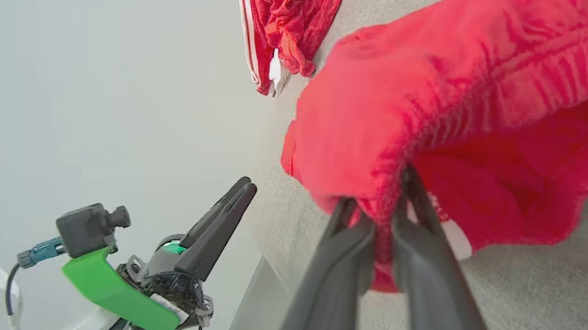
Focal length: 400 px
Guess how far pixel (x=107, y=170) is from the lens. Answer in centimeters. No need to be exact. 93 centimeters
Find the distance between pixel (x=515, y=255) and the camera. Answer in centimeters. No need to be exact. 19 centimeters
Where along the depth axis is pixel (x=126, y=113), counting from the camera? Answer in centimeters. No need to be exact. 92 centimeters
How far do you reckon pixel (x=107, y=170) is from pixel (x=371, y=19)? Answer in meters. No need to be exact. 0.73 meters
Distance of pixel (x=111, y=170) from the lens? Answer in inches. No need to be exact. 37 inches
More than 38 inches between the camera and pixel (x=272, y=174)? no
